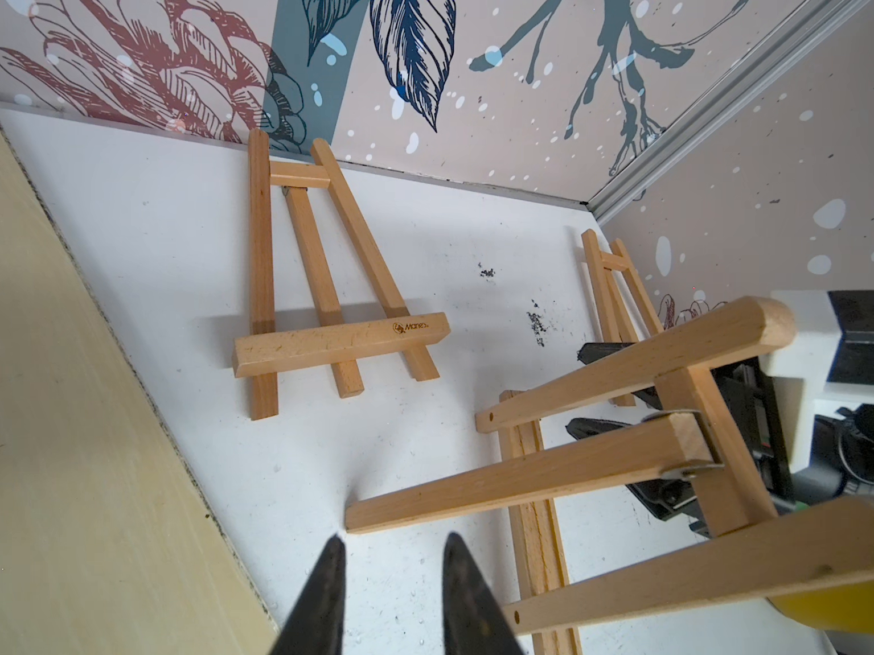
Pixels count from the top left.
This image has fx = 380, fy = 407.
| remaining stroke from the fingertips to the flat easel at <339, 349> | 20.4 centimeters. |
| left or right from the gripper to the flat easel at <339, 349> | Left. |
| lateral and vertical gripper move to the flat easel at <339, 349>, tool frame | 4.2 centimeters to the left, 5.9 centimeters down. |
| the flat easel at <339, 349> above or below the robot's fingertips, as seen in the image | Above. |
